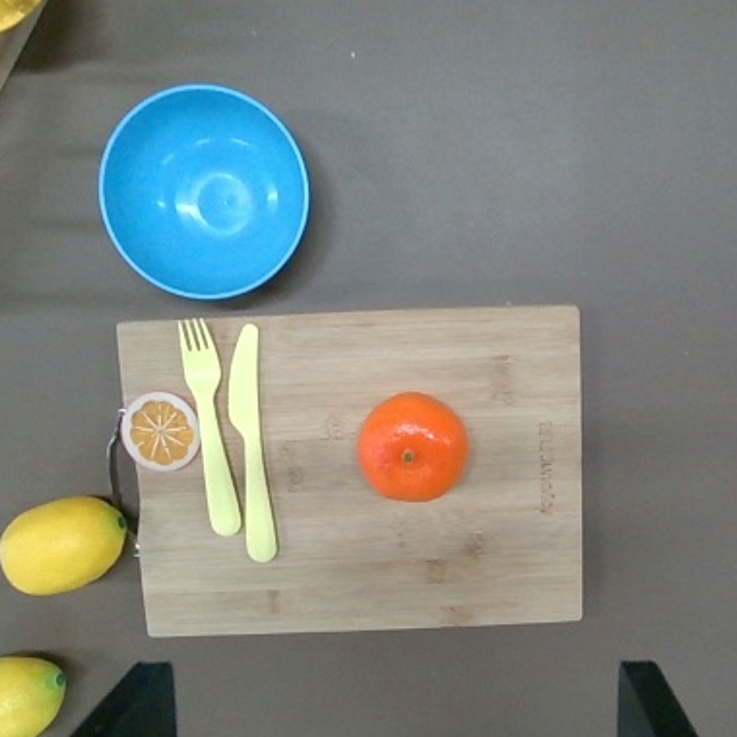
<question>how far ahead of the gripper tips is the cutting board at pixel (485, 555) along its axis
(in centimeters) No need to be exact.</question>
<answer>In the pointing direction, the distance still to close between the jaws and the cutting board at pixel (485, 555) is 39 centimeters.</answer>
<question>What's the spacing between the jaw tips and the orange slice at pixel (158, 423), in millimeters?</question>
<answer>From the fingertips, the distance to the orange slice at pixel (158, 423) comes to 424 millimeters.</answer>
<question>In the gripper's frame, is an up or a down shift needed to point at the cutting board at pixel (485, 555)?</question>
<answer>In gripper coordinates, the vertical direction toward the cutting board at pixel (485, 555) is down.</answer>
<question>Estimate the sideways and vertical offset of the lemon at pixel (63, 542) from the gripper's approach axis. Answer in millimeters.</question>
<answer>To center the lemon at pixel (63, 542) on the tool axis, the gripper moves 254 millimeters to the left and 70 millimeters down.</answer>
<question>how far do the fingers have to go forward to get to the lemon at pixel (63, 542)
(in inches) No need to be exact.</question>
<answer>For the fingertips to be even with the lemon at pixel (63, 542), the arm must advance 14 inches.</answer>
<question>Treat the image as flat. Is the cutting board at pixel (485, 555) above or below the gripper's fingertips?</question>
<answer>In the image, the cutting board at pixel (485, 555) is above the gripper's fingertips.</answer>
